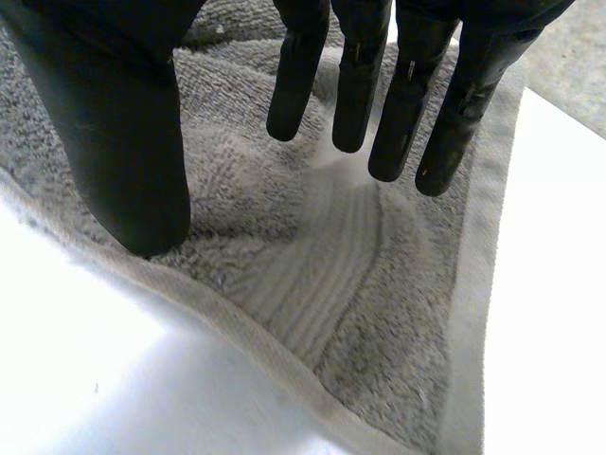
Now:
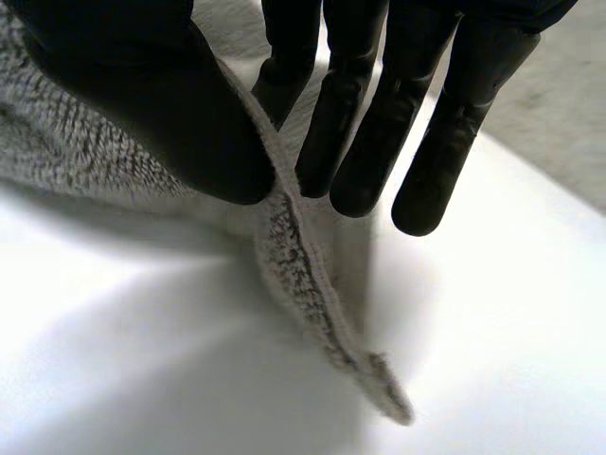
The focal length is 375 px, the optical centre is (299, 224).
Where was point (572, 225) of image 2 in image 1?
out of view
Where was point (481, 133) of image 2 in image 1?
[576, 123]
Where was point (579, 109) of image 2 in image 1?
out of view
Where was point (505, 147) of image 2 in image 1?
[603, 139]
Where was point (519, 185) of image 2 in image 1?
out of view
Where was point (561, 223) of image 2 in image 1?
out of view
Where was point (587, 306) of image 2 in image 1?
out of view
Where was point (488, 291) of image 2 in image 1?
[592, 310]
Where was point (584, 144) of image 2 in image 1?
out of view
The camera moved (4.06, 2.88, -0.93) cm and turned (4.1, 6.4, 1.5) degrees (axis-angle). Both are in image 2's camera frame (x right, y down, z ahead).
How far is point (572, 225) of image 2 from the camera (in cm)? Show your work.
In image 1: out of view, so can't triangulate
Depth ≈ 46.7 cm
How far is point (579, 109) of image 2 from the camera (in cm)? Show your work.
In image 1: out of view, so can't triangulate
Depth ≈ 50.1 cm
